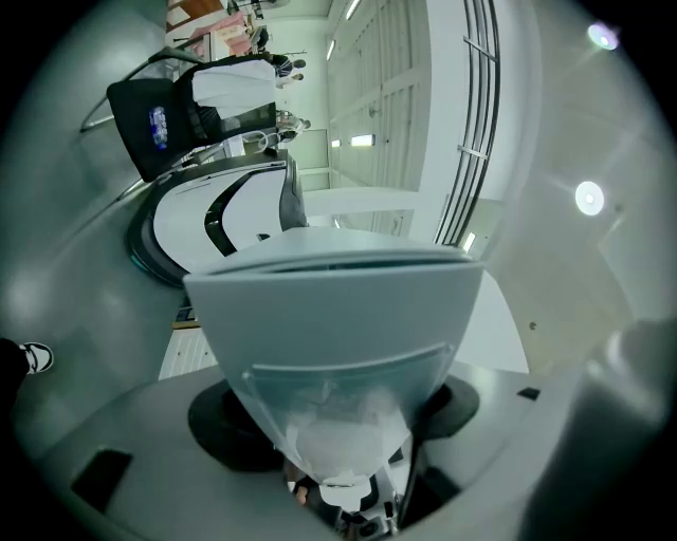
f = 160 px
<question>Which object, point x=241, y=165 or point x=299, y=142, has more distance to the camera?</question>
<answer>point x=299, y=142</answer>
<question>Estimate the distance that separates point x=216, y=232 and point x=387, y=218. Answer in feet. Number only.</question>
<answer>8.3</answer>
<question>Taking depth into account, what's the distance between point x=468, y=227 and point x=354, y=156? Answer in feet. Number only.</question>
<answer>9.7</answer>
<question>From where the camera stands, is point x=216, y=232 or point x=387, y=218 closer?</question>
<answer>point x=216, y=232</answer>
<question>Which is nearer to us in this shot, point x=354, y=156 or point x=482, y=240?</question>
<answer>point x=482, y=240</answer>
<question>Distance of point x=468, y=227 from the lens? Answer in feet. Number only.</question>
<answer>8.0</answer>
